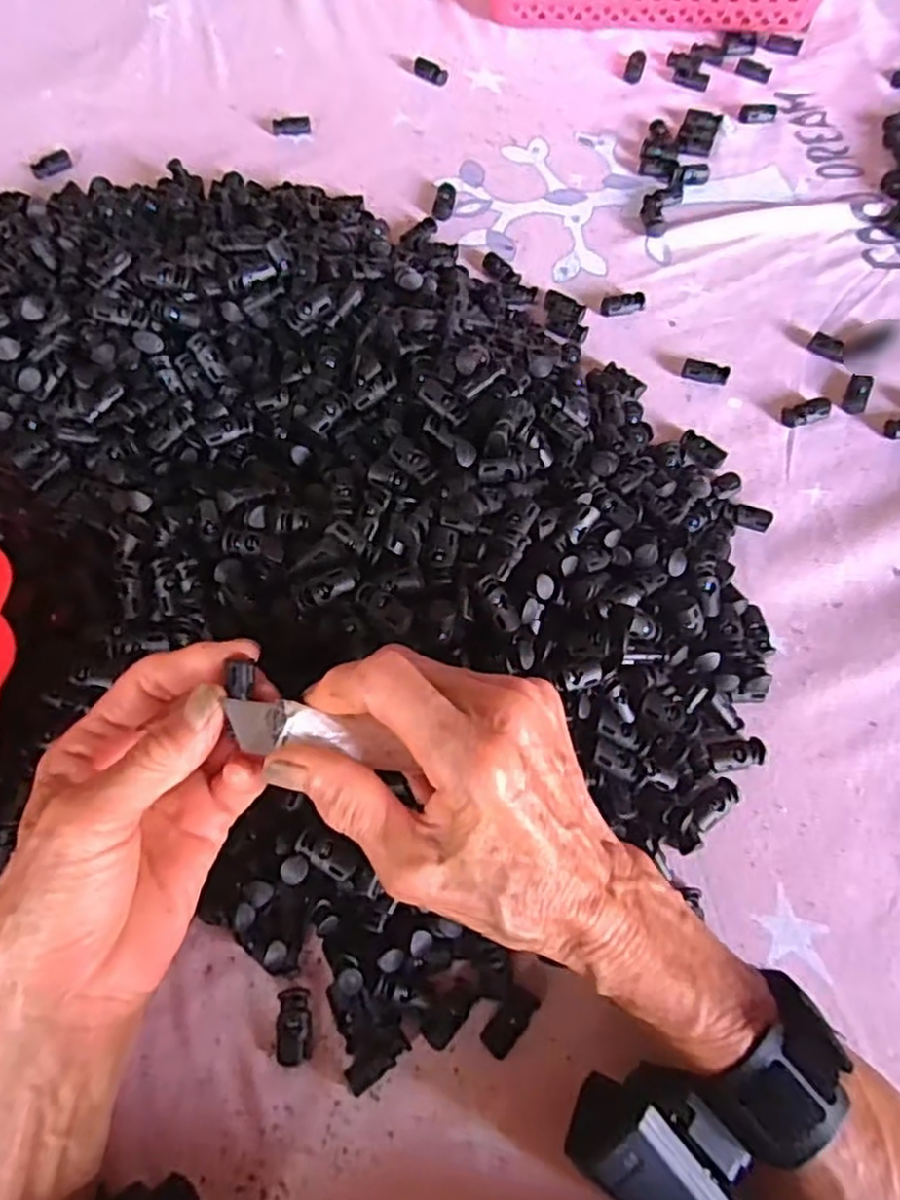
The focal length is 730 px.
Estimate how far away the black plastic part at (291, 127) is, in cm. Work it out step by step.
Edges: (271, 127), (311, 126)
Real size ≈ 3.0 cm
Size in pixels = √((311 - 271)² + (127 - 126)²) = 40 px
Distance = focal length · real size / size in pixels = 730 · 3.0 / 40 = 54.8 cm
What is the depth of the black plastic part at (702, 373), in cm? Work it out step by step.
Edges: (681, 367), (728, 377)
Real size ≈ 3.0 cm
Size in pixels = √((728 - 681)² + (377 - 367)²) = 48 px
Distance = focal length · real size / size in pixels = 730 · 3.0 / 48 = 45.6 cm
